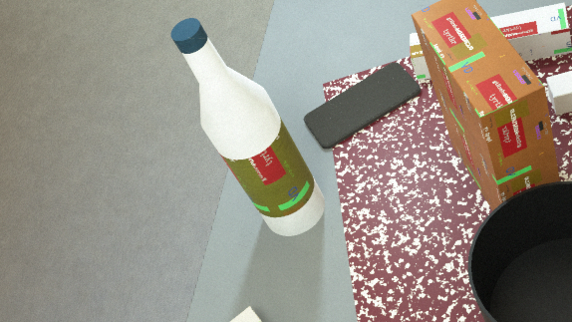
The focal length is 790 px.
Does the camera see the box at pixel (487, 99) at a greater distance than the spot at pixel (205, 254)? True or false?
False.
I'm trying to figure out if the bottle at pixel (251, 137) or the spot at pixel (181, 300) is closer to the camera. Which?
The bottle at pixel (251, 137).
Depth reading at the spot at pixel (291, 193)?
Estimated at 877 millimeters.
